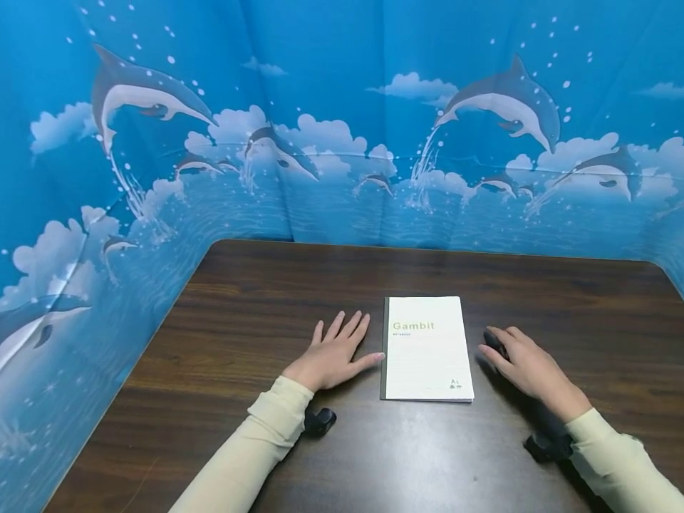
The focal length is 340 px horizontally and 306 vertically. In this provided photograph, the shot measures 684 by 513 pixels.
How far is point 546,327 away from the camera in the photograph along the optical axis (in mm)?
567

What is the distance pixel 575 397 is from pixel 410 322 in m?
0.278

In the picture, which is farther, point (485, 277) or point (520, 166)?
point (485, 277)

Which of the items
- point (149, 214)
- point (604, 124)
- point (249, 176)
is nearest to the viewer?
point (604, 124)

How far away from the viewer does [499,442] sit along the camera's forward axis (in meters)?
0.454

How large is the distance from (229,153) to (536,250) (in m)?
0.666

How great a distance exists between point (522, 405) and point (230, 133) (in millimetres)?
708

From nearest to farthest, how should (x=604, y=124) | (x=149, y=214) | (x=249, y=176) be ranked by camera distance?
(x=604, y=124), (x=149, y=214), (x=249, y=176)

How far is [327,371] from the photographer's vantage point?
18.99 inches

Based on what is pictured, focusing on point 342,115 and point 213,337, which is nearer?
point 342,115

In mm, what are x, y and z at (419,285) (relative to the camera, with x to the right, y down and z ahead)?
(156, 66, 661)

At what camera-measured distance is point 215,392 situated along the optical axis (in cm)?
57.0

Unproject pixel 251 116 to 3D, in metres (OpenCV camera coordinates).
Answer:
(-0.151, -0.265, 0.599)

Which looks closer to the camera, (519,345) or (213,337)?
(519,345)

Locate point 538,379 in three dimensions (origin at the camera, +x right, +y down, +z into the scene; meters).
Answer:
(0.269, 0.187, 0.429)

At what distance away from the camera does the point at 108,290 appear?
1.800 ft

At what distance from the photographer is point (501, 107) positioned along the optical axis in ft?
1.556

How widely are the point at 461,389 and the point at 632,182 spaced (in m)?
0.491

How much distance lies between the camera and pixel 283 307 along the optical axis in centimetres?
66.4

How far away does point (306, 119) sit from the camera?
554 mm

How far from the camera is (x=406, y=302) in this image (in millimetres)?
632

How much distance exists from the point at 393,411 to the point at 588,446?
256 millimetres

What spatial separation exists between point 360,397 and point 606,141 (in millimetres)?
594
